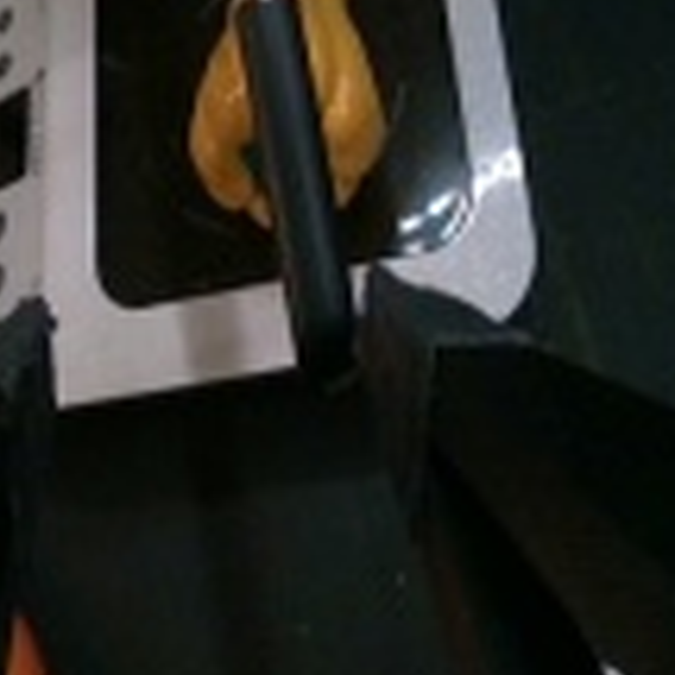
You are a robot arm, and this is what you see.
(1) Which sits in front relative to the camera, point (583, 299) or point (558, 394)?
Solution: point (558, 394)
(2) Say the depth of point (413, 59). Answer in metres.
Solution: 0.300
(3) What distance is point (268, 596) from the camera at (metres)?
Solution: 0.294
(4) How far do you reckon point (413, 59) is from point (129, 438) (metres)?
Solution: 0.124
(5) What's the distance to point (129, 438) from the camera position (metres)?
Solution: 0.313
